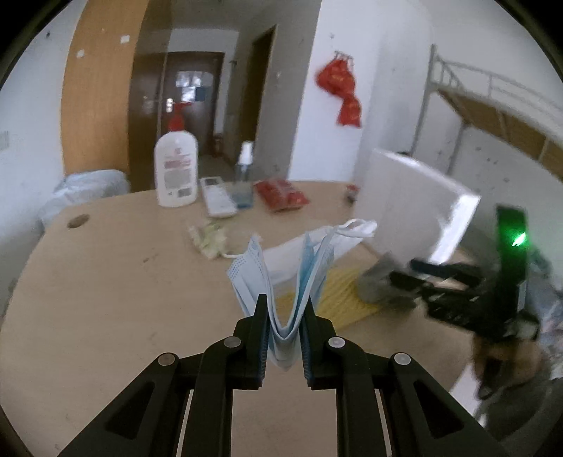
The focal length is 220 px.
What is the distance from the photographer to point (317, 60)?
1.179 m

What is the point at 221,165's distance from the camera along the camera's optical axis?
311.6 centimetres

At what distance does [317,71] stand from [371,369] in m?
1.811

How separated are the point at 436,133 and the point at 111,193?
9.804 feet

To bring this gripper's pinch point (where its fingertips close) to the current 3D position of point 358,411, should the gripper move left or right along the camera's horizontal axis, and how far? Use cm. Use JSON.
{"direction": "right", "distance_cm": 2.1}

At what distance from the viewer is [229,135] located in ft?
10.081

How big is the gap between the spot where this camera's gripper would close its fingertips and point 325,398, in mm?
106

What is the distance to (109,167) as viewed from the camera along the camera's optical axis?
3.566ft

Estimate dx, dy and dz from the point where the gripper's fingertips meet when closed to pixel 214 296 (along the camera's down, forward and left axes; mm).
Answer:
(22, 97, 75)

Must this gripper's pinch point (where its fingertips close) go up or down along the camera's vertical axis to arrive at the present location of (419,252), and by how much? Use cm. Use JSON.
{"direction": "up", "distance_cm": 2.3}

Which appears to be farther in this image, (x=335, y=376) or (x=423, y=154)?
(x=423, y=154)

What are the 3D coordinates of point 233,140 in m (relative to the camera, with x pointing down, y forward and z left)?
(-1.552, 2.901, 0.740)

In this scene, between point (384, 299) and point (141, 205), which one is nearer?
point (384, 299)

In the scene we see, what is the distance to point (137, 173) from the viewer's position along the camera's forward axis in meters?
1.716

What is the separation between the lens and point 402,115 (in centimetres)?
178.5

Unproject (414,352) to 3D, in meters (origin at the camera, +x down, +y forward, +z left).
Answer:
(0.124, 0.192, -0.151)

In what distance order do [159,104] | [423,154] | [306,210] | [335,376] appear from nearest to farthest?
1. [335,376]
2. [306,210]
3. [423,154]
4. [159,104]

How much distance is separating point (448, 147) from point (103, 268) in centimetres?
271.7

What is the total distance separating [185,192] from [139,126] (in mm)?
2855

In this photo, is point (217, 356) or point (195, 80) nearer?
point (217, 356)

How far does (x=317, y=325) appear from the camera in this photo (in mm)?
89

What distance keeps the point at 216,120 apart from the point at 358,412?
415.0cm

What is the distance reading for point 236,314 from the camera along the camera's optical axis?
21.3cm

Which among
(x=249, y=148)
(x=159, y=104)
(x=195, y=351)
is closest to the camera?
(x=195, y=351)

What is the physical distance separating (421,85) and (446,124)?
57.2cm

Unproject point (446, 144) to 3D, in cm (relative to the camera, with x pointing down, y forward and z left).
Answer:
(-108.8, 166.5, -177.3)

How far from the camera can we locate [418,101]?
68.46 inches
